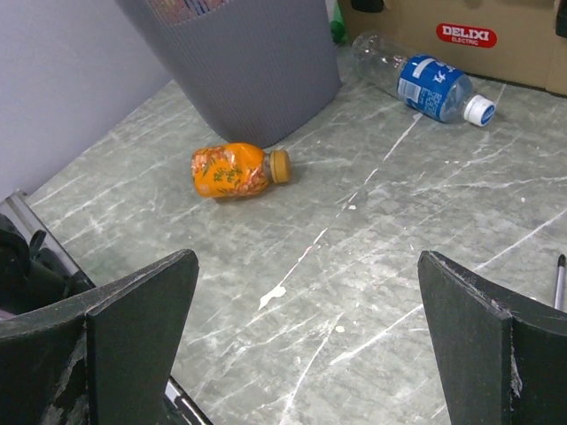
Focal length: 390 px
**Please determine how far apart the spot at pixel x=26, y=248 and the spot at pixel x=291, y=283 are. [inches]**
11.2in

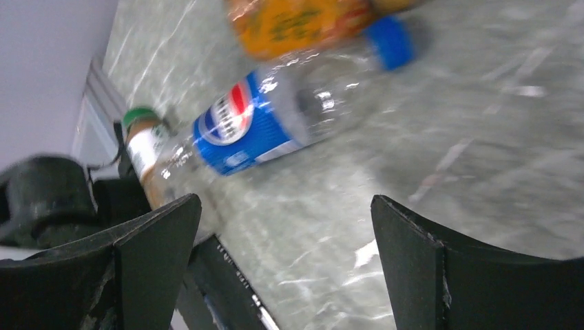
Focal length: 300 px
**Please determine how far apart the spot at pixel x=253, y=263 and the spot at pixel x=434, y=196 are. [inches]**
7.0in

